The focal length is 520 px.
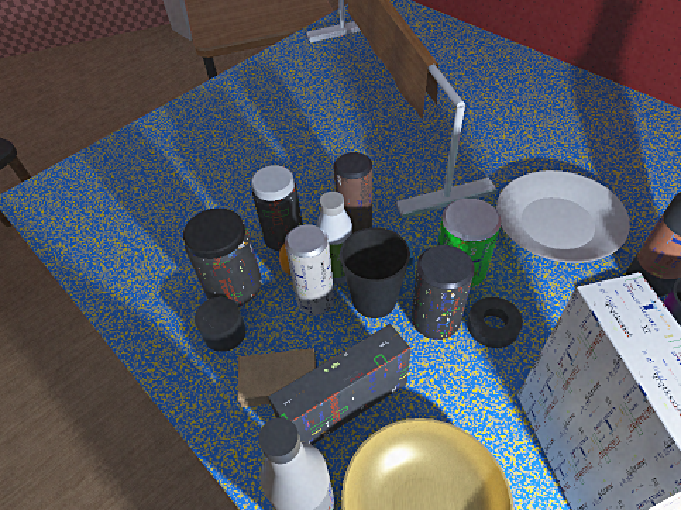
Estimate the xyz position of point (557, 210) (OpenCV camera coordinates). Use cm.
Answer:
(33.1, -6.6, 81.7)

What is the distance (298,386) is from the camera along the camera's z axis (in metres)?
0.551

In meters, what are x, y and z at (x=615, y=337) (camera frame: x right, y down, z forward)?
(0.221, 0.068, 0.423)

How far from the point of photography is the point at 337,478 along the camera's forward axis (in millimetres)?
577

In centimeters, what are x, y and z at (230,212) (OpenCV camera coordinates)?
(-14.6, -5.4, 68.1)

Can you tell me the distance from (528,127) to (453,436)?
0.610 meters

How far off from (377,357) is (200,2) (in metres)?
1.577

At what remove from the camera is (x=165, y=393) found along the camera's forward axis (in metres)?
0.653

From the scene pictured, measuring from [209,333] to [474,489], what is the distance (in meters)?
0.365

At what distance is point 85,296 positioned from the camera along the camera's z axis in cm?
76.0

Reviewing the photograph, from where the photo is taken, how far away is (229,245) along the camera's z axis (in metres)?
0.645

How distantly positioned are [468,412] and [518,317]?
0.145 metres

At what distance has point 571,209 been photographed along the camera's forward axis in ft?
2.682

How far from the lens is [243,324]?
2.272 feet

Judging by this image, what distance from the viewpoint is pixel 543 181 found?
0.842 m

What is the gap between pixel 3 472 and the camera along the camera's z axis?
48.63 inches
